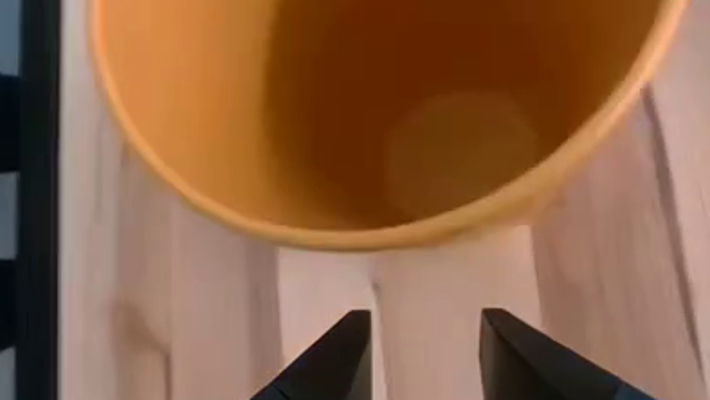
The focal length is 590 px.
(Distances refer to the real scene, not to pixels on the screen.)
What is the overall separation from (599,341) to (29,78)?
25.6 cm

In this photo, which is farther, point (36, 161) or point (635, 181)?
point (36, 161)

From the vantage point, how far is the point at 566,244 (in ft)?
0.646

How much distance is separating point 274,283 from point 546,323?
0.100m

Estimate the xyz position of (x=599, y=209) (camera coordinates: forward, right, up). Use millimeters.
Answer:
(196, 83, -3)

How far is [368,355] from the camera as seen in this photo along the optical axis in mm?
85

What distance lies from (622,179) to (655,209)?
15mm

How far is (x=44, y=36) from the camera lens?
0.874 feet

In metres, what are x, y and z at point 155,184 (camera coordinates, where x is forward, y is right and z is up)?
(0.243, -0.081, 0.006)

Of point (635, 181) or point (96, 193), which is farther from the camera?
point (96, 193)

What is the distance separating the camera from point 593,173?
19.8 centimetres

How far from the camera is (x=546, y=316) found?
0.637ft

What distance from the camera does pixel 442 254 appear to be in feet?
0.682

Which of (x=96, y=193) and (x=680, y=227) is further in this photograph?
(x=96, y=193)

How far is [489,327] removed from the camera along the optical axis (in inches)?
3.79

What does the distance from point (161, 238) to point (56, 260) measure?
4.9 centimetres

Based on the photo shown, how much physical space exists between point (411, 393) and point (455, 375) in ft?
0.055

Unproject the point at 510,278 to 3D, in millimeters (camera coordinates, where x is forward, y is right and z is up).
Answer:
(200, 54, -27)

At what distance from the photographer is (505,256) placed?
0.202 metres

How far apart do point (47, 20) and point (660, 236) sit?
266mm

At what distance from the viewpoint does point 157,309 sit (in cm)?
23.4
